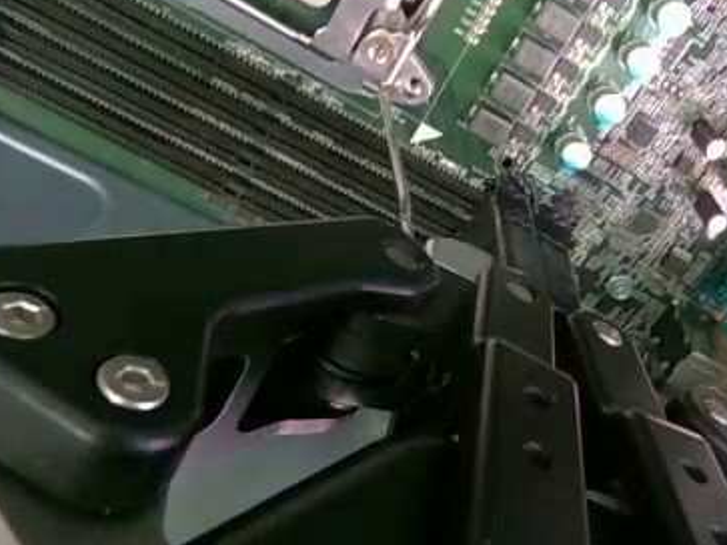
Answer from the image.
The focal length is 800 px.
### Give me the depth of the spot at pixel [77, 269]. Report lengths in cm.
8.4

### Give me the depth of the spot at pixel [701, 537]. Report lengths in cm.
7.7

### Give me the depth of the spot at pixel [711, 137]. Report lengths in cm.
19.5

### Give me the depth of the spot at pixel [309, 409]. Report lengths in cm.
10.8

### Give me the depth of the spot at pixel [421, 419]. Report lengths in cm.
10.4

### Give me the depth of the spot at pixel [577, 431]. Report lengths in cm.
8.7

